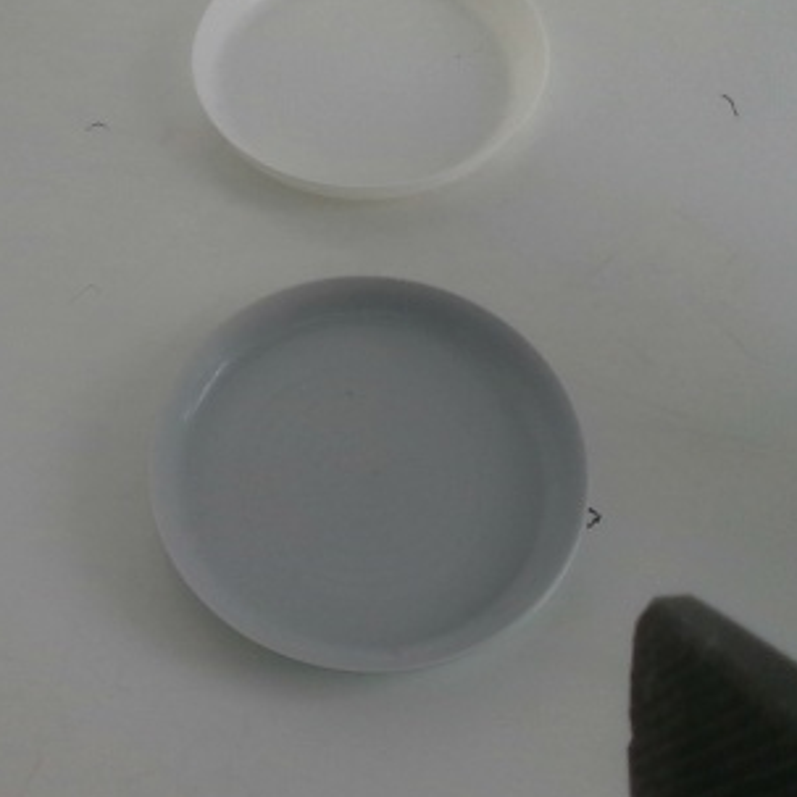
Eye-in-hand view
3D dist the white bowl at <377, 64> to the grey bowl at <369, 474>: 27.3 cm
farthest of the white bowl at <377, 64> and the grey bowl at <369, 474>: The white bowl
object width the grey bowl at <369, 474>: 18.2 cm
